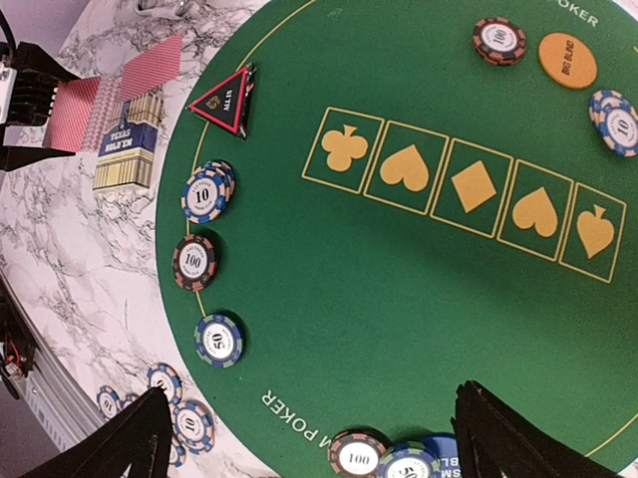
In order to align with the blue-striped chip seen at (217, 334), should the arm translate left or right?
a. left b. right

a.

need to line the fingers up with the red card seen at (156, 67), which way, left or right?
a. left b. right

a.

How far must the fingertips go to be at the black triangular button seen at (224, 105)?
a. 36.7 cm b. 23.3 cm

b.

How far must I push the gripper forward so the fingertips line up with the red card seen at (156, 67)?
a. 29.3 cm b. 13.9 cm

a.

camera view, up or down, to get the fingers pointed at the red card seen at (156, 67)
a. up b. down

a.

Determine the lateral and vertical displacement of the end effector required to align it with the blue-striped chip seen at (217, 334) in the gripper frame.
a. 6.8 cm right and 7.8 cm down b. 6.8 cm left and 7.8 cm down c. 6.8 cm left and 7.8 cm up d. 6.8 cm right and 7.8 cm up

b.

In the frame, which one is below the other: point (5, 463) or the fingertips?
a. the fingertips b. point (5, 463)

b.

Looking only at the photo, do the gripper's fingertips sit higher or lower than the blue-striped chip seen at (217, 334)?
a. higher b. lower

b.

